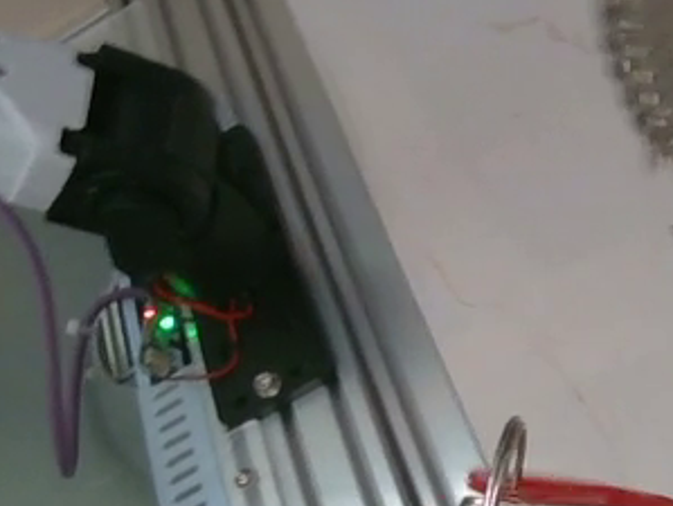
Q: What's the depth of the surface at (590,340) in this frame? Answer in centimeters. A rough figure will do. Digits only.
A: 41
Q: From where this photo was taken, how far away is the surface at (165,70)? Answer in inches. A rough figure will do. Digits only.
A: 18
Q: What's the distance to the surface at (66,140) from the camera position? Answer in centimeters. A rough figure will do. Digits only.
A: 41
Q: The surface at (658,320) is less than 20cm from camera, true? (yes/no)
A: No
